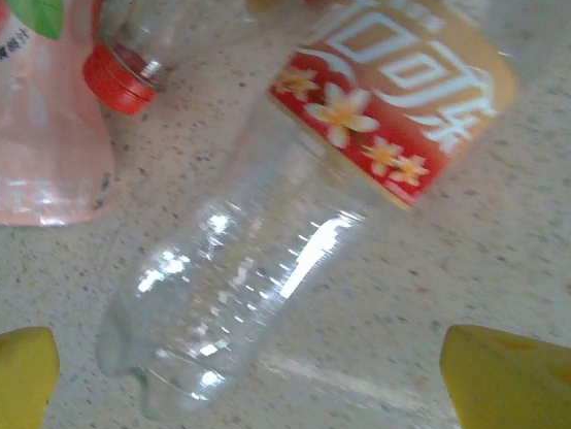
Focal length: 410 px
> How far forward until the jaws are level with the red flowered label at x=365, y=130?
3.5 cm.
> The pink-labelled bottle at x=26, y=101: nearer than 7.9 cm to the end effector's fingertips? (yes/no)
No.
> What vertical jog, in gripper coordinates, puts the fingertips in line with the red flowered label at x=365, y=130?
Up by 4.1 cm.
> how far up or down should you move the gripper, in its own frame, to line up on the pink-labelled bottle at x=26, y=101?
Up by 3.6 cm.
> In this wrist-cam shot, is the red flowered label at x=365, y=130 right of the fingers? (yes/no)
Yes.
